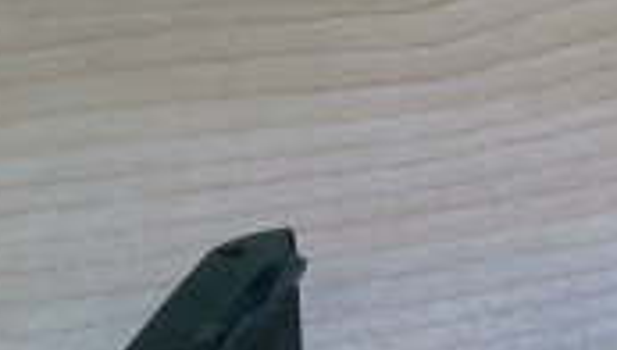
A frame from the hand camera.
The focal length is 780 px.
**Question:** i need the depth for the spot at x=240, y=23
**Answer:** 15.9 centimeters

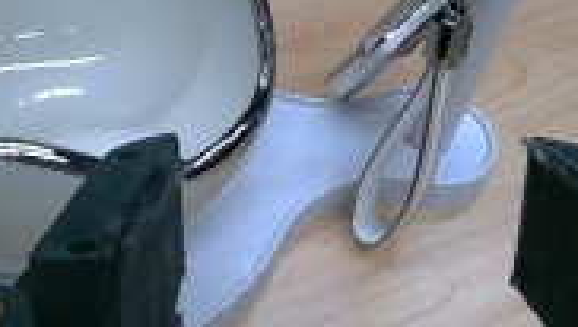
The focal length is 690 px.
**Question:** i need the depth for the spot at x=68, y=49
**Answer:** 25.0 centimeters

